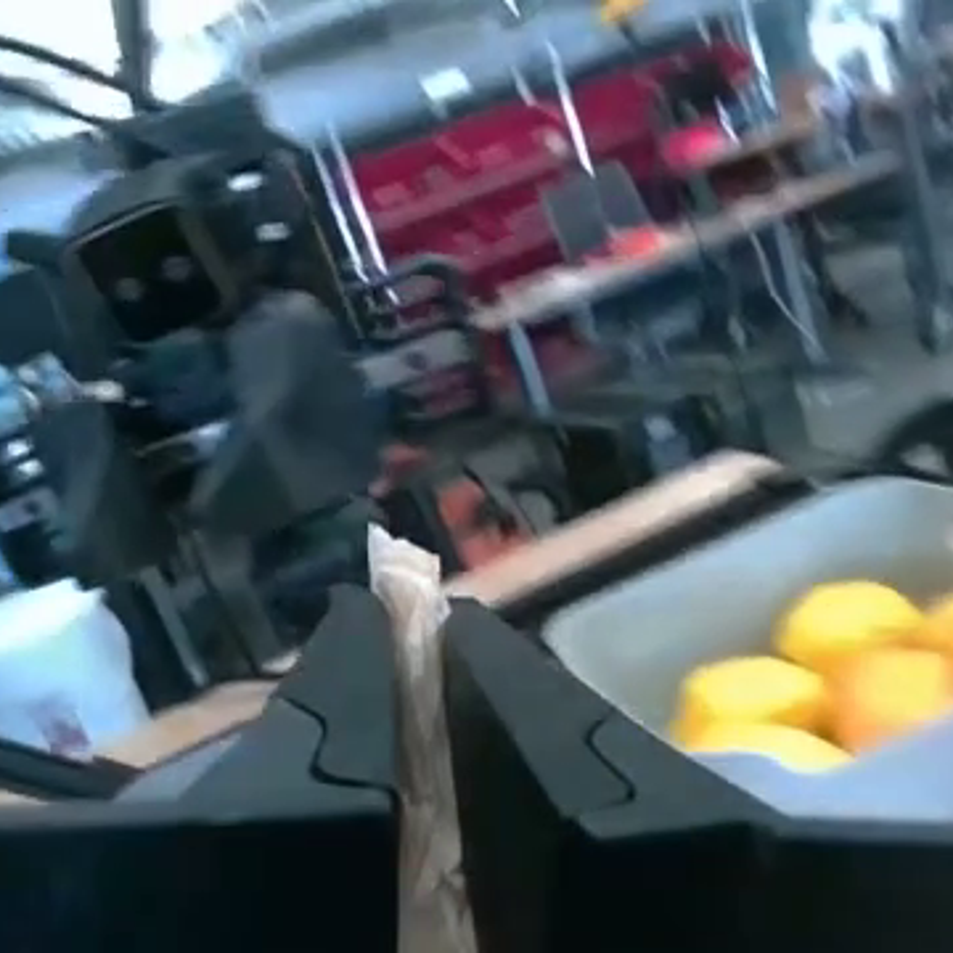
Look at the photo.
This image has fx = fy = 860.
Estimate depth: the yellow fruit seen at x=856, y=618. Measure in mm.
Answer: Roughly 374 mm from the viewpoint.
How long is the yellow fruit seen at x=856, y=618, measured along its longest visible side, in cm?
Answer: That's around 5.7 cm.
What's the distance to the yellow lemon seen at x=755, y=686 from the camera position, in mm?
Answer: The yellow lemon seen at x=755, y=686 sits about 365 mm away.
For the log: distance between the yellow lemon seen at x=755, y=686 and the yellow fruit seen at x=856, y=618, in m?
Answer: Around 0.057 m, point to point.
